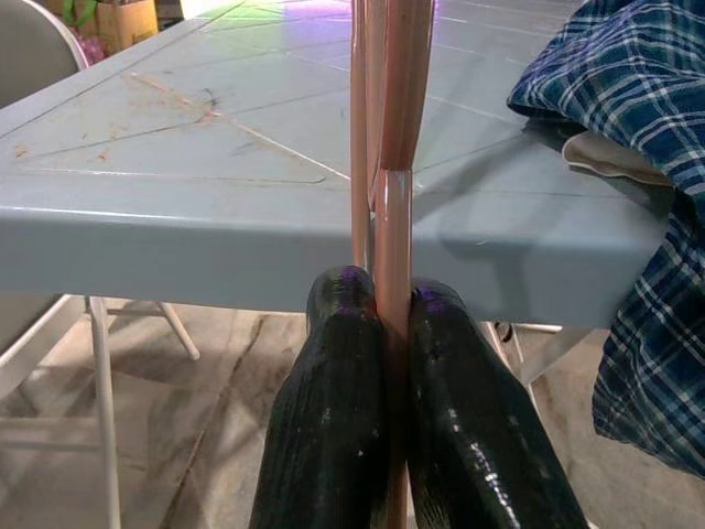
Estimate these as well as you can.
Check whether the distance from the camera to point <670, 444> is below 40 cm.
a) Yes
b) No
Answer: a
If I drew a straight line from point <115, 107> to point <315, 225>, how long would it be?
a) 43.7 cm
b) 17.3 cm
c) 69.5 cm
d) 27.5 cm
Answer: b
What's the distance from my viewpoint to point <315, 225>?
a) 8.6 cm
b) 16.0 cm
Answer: b
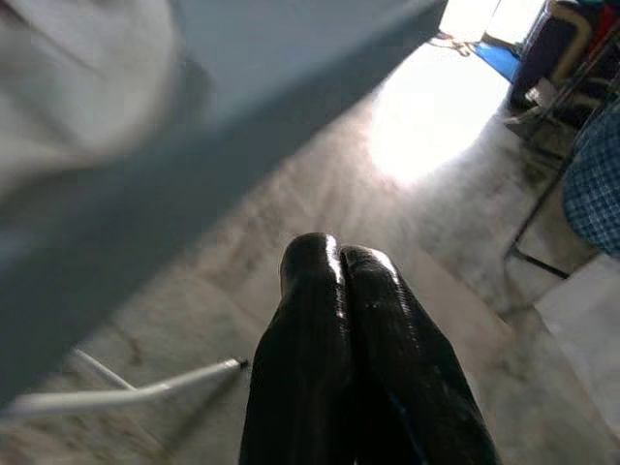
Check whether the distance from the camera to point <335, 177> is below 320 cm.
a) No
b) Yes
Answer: b
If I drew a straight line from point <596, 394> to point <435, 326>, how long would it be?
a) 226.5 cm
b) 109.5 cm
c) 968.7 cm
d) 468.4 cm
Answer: b
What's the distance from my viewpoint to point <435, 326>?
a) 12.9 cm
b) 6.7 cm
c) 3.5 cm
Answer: b
